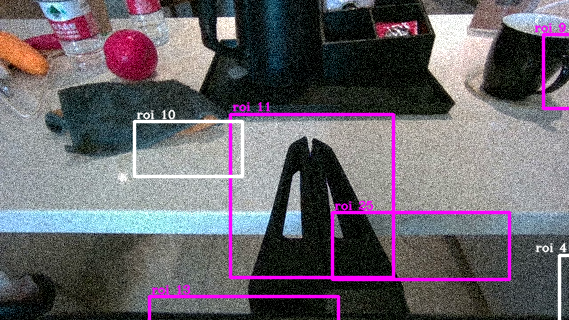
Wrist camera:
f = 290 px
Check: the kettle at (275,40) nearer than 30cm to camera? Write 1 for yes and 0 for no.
0
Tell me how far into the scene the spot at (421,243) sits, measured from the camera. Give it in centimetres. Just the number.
122.5
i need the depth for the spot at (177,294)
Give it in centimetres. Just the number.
113.3
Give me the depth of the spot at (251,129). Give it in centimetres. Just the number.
39.5
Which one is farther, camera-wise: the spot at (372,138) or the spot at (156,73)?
spot at (156,73)
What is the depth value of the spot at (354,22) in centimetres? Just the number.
49.6
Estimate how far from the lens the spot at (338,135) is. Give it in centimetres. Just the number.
38.2
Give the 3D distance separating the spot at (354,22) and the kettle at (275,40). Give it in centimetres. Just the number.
16.9
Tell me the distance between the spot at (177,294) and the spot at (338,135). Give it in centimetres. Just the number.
105.9
